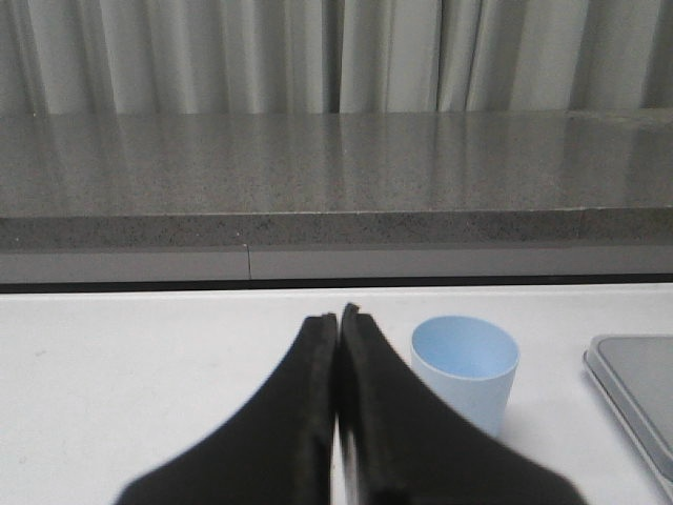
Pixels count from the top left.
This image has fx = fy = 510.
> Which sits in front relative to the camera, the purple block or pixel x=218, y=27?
I can't find the purple block in this picture.
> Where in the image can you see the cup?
x=465, y=363
